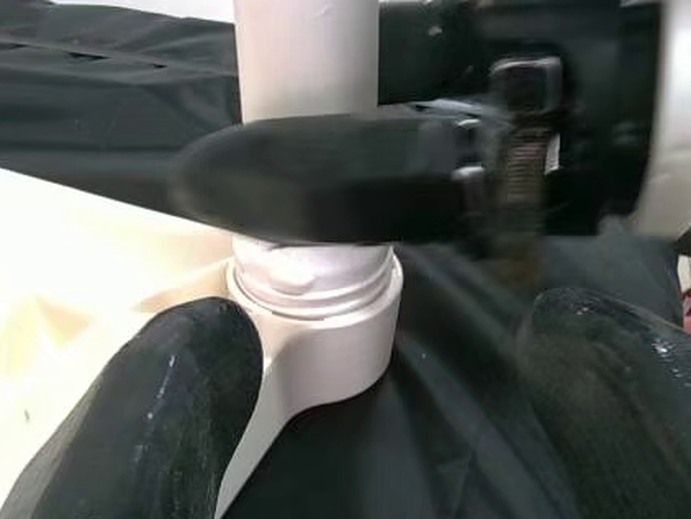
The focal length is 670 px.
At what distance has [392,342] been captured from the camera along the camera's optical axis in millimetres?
240

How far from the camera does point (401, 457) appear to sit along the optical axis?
0.217m

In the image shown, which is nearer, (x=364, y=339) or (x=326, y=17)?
(x=326, y=17)

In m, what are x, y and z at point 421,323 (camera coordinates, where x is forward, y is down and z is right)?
(0.270, 0.026, 0.031)

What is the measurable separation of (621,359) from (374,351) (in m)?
0.156

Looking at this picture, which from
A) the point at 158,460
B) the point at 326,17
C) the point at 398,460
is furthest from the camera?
the point at 398,460

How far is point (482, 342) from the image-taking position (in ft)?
0.857

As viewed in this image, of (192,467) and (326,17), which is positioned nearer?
(192,467)

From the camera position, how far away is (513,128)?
0.433 feet

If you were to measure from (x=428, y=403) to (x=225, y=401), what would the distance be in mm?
163

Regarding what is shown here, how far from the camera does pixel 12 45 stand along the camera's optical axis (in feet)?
1.673

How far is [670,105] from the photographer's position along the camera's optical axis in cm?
12.4

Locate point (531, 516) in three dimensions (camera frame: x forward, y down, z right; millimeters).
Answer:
(198, 78, 56)

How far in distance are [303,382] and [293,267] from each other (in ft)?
0.153

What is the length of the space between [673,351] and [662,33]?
7.6 cm

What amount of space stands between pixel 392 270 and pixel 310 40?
0.287 ft

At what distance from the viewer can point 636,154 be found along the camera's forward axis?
130 millimetres

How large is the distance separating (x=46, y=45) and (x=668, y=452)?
0.559 metres

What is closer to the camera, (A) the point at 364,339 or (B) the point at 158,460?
(B) the point at 158,460

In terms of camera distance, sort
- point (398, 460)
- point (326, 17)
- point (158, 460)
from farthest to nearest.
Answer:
point (398, 460) → point (326, 17) → point (158, 460)

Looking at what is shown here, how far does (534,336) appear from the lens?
0.096m

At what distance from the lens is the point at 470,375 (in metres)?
0.247

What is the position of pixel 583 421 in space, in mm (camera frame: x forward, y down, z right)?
(79, 20, 29)
